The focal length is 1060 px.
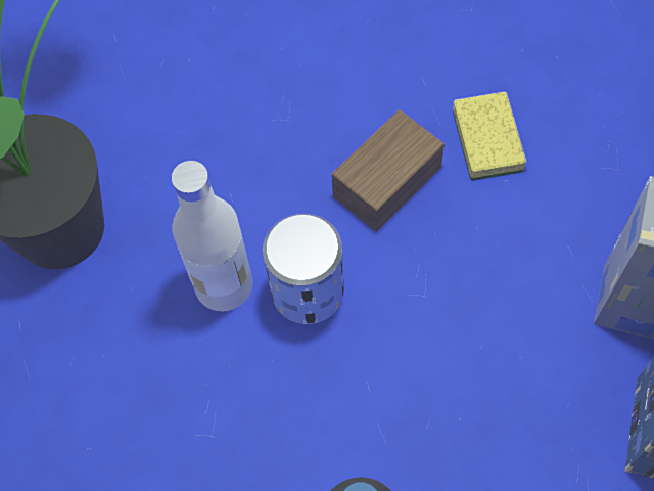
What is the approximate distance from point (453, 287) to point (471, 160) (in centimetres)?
13.9

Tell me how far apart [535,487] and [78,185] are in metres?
0.515

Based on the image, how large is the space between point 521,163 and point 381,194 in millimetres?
159

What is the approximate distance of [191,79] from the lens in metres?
1.191

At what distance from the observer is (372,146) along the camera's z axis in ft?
3.560

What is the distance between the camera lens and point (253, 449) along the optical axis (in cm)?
101.2

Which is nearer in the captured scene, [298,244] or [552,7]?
[298,244]

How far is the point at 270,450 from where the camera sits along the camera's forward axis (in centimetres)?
101.1

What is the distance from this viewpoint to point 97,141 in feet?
3.807

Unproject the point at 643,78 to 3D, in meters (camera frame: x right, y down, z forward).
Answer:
(0.350, -0.185, 1.171)

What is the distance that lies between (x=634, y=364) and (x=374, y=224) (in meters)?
0.292

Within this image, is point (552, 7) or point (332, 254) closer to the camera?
point (332, 254)

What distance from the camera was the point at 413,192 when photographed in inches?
43.76

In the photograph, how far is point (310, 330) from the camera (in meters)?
1.060

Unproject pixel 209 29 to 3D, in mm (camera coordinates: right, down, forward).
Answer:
(-135, -249, 1218)

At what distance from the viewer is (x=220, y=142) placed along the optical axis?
1155 millimetres

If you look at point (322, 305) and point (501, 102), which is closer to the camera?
point (322, 305)
